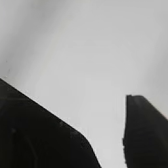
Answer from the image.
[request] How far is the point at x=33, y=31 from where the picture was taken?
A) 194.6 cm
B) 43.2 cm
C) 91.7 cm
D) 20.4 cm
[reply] B
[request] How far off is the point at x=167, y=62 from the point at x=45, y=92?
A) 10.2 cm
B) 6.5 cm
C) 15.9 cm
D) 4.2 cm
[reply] C
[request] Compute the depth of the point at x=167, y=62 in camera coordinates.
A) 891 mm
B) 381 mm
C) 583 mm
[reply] B
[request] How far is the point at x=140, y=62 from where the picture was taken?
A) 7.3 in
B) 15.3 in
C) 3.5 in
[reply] B
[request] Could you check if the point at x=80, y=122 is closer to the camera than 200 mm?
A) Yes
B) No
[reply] B
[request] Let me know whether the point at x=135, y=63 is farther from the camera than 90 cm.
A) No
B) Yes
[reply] A
